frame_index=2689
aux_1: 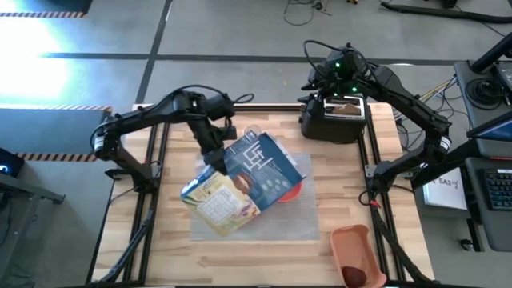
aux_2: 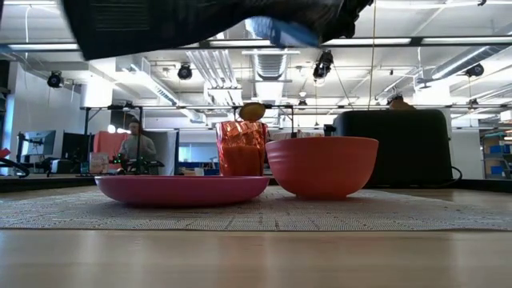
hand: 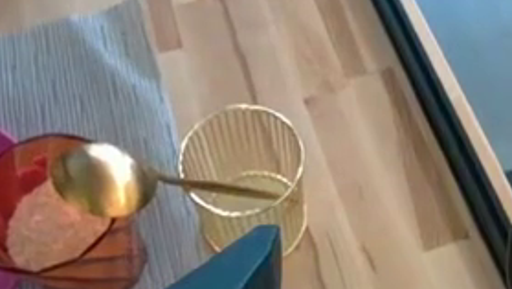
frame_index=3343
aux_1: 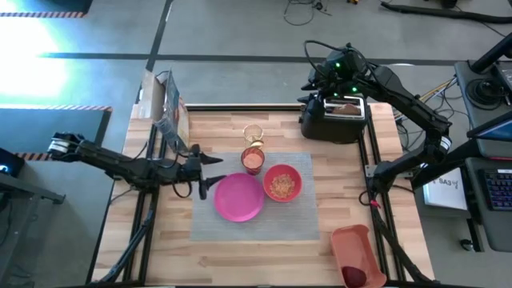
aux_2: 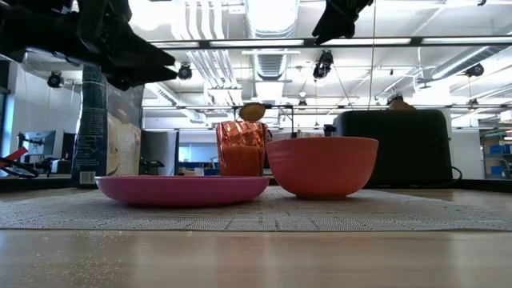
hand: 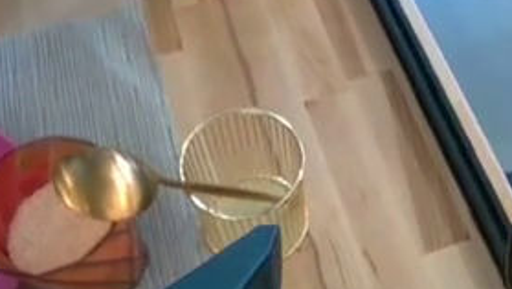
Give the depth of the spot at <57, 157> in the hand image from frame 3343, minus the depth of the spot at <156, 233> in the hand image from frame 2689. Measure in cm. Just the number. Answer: -8.3
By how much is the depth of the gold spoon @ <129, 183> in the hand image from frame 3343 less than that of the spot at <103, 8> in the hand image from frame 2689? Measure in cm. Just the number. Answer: 26.5
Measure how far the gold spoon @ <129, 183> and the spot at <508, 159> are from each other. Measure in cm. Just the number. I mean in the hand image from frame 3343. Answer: 126.1
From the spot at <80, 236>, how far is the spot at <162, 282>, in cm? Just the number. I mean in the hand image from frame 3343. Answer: 8.4
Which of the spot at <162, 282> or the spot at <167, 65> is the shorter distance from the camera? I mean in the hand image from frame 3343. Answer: spot at <162, 282>
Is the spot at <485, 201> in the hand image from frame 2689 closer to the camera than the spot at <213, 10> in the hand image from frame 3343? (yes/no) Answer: Yes
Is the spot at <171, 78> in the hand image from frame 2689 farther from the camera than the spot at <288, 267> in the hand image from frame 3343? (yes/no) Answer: Yes
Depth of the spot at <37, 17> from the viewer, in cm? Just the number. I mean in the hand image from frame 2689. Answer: 59.5
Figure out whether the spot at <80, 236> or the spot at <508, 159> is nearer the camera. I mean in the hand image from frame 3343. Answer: spot at <80, 236>
